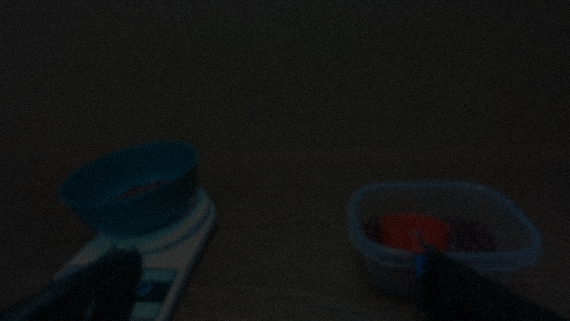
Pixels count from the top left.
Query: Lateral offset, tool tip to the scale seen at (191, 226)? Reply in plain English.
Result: Looks like 0.115 m left.
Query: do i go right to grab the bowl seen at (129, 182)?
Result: no
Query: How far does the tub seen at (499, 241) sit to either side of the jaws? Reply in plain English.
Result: Best guess: 0.215 m right.
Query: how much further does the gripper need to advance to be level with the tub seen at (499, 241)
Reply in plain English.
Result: About 0.155 m, forward only.
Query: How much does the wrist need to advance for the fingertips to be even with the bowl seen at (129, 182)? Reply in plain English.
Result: 0.315 m or so.
